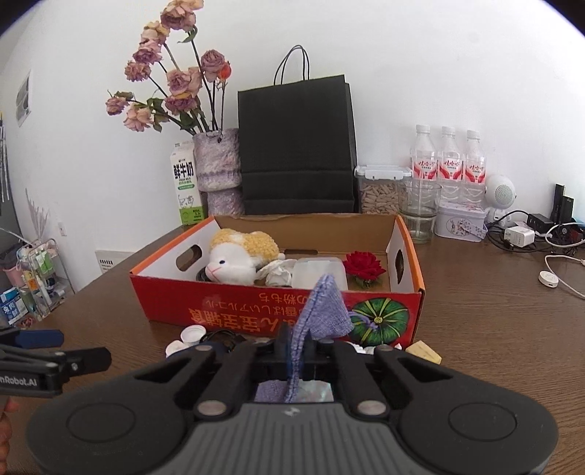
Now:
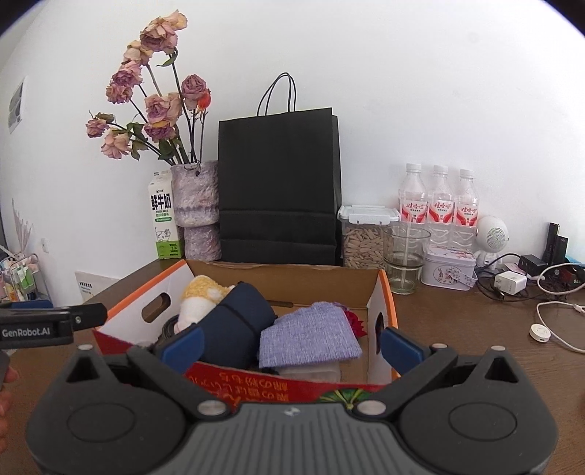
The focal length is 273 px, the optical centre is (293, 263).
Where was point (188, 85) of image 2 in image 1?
[208, 59]
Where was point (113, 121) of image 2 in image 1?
[133, 98]
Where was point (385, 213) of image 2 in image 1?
[398, 170]
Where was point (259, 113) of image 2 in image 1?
[275, 83]
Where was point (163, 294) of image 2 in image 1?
[195, 246]
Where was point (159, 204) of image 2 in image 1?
[182, 172]
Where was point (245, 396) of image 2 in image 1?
[283, 318]
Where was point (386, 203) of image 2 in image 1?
[399, 162]
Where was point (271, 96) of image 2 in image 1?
[285, 67]
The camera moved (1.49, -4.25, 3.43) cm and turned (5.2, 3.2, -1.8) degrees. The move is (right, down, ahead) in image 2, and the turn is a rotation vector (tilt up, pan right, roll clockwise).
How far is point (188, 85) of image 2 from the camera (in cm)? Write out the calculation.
In image 1: (208, 59)
Lens distortion: too large to triangulate
Estimated depth ≈ 41.7 cm
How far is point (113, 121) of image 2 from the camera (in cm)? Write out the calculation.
In image 1: (133, 98)
Lens distortion: too large to triangulate
Estimated depth ≈ 51.6 cm
